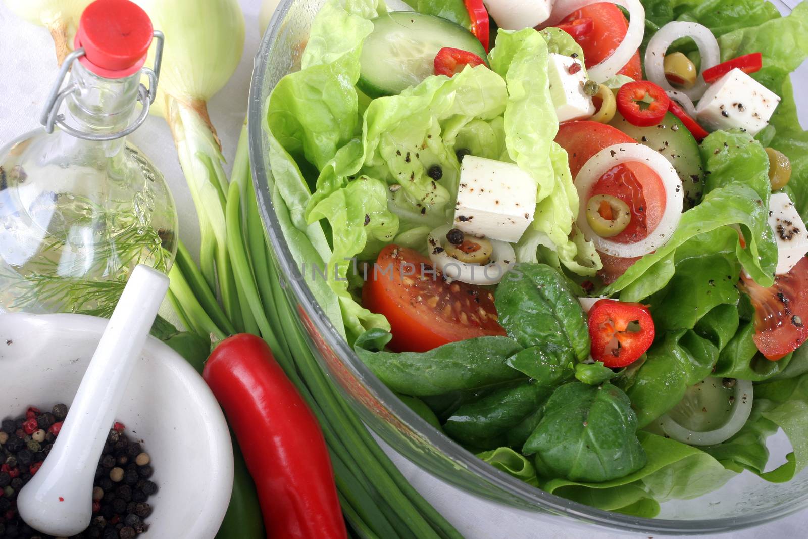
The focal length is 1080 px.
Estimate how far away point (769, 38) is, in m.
0.435
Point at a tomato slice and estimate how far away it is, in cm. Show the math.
Pixel: (616, 184)
Edge pixels: (584, 119), (638, 258)
Span in pixels = √((638 − 584)² + (258 − 119)²) = 149 px
Physical span ≈ 5.2 cm
Distance = focal length × physical span ÷ span in pixels = 1080 × 5.2 ÷ 149 = 37.7 cm
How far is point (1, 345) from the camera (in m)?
0.334
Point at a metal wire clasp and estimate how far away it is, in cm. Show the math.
Pixel: (62, 93)
Edge pixels: (40, 118), (159, 77)
Span in pixels = √((159 − 40)² + (118 − 77)²) = 126 px
Physical span ≈ 3.8 cm
Distance = focal length × physical span ÷ span in pixels = 1080 × 3.8 ÷ 126 = 32.6 cm
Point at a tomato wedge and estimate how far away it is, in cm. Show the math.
Pixel: (425, 303)
Edge pixels: (368, 277), (504, 334)
Span in pixels = √((504 − 368)² + (334 − 277)²) = 147 px
Physical span ≈ 4.9 cm
Distance = focal length × physical span ÷ span in pixels = 1080 × 4.9 ÷ 147 = 36.0 cm
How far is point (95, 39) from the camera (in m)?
0.292
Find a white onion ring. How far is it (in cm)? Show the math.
Pixel: (667, 183)
Edge pixels: (612, 145), (650, 251)
Span in pixels = √((650 − 612)² + (251 − 145)²) = 113 px
Physical span ≈ 3.9 cm
Distance = focal length × physical span ÷ span in pixels = 1080 × 3.9 ÷ 113 = 37.3 cm
